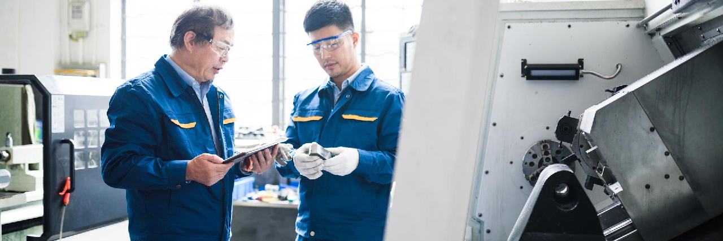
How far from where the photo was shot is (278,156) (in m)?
1.79

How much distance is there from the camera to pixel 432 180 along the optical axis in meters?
0.42

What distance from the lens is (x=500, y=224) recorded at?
85.7 inches

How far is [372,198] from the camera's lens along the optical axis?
1740 mm

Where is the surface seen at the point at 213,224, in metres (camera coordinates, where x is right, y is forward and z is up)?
(-0.53, 1.62, -0.37)

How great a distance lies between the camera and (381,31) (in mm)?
4828

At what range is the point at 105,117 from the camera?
2.42m

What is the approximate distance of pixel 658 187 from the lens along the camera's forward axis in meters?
1.25

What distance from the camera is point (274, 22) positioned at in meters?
5.02

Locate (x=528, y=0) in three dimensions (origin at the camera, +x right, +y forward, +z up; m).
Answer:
(0.81, 2.21, 0.58)

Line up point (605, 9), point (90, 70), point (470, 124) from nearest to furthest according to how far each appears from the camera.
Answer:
point (470, 124) → point (605, 9) → point (90, 70)

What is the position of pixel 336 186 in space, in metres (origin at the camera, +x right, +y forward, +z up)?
(-0.09, 1.74, -0.25)

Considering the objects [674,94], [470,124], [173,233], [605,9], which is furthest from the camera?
[605,9]

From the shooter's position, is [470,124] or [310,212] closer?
[470,124]

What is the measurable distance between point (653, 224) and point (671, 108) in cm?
33

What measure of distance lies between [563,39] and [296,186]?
2.78 m

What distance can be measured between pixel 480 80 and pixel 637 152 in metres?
1.03

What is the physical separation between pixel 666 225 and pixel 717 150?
0.25 metres

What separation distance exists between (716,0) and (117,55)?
5.74m

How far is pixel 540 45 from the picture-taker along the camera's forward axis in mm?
2088

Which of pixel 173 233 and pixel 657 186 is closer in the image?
pixel 657 186

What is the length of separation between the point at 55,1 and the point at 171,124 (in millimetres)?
4785

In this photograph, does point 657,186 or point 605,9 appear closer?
point 657,186
